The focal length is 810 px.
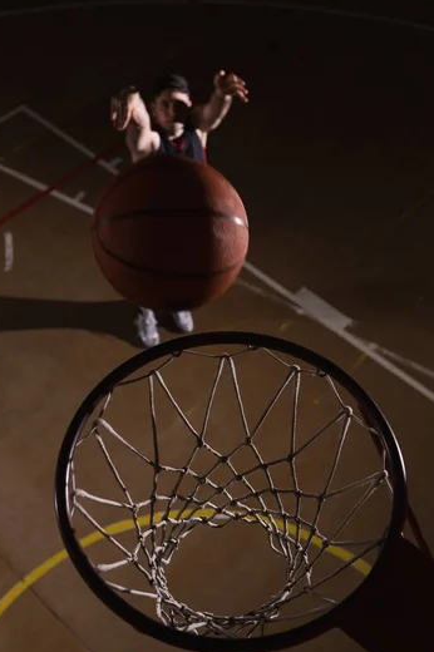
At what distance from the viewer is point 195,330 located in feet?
16.3

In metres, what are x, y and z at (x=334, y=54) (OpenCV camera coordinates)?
(0.97, -2.25, 6.81)

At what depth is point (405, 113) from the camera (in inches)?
248

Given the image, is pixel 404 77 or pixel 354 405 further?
pixel 404 77

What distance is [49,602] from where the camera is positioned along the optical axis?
3923 millimetres

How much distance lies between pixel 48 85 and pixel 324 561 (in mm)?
4365

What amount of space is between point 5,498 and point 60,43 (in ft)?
13.9

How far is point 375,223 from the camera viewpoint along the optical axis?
5551 mm

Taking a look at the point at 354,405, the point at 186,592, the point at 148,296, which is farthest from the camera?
the point at 354,405

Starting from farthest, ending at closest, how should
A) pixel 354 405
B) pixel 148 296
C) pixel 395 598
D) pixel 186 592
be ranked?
pixel 354 405 > pixel 186 592 > pixel 148 296 > pixel 395 598

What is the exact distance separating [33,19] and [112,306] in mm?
3456

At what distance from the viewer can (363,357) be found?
191 inches

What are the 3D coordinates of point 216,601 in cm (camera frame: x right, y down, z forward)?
(0, 134, 394)

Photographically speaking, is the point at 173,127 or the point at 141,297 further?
the point at 173,127

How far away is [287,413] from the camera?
181 inches

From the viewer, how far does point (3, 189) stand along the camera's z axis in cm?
572

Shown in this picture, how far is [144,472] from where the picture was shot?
437 centimetres

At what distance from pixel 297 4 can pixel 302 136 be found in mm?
1920

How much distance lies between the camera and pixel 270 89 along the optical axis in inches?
255

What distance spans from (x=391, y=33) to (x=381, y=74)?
688 mm

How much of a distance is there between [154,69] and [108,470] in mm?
3635

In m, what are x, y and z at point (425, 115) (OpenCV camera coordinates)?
(1.60, -1.61, 6.28)
